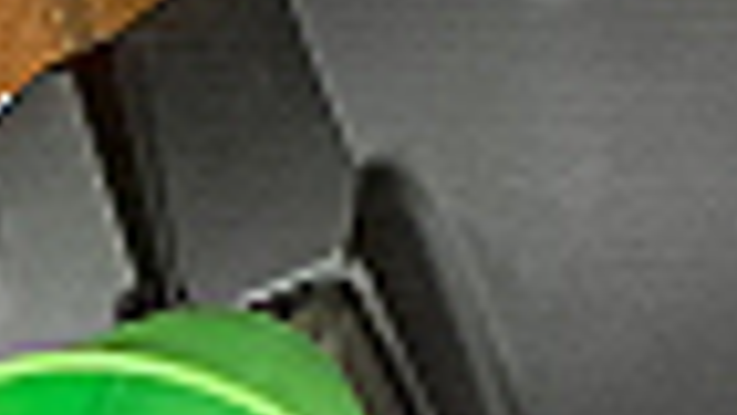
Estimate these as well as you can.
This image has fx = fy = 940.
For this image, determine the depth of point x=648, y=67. Around 44.8 cm.
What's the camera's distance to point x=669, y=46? Somewhere near 44.2 cm.
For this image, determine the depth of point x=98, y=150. Depth: 64.4 cm.
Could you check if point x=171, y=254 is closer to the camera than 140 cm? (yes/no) yes
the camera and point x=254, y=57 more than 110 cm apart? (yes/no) no
